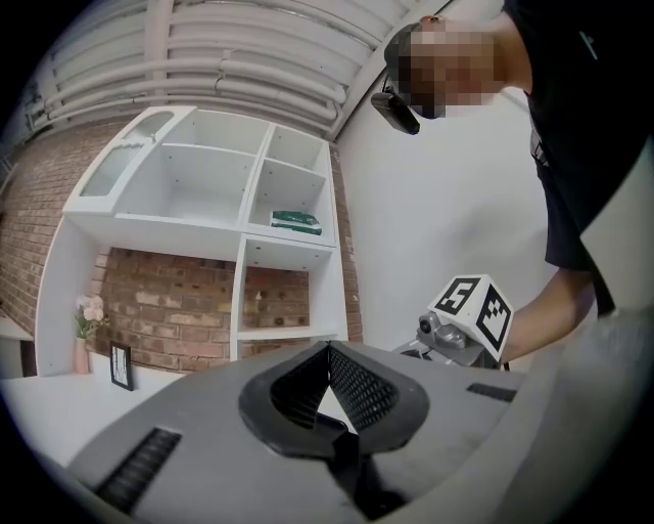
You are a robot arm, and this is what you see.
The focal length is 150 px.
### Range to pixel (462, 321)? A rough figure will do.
12 centimetres

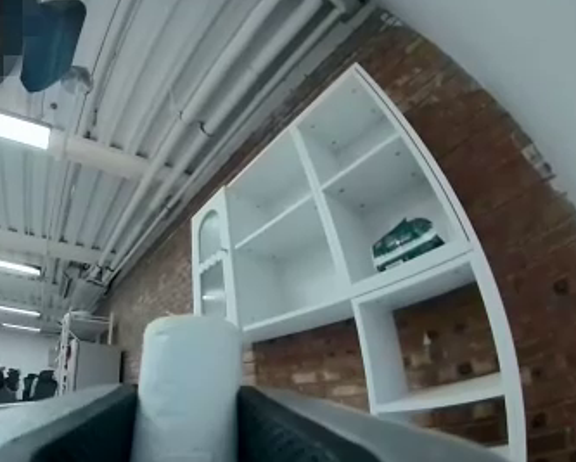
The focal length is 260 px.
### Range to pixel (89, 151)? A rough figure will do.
165 centimetres

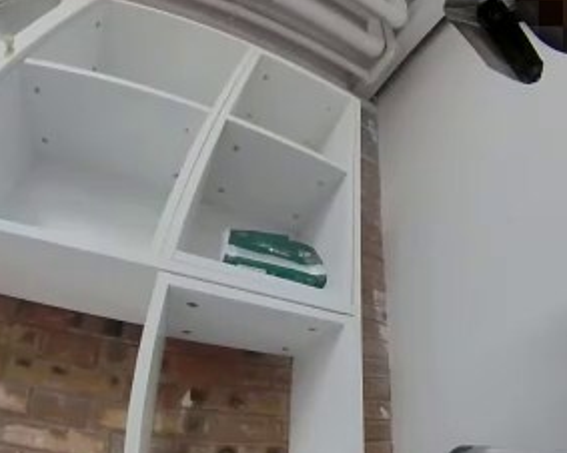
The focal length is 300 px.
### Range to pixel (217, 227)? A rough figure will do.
75 centimetres

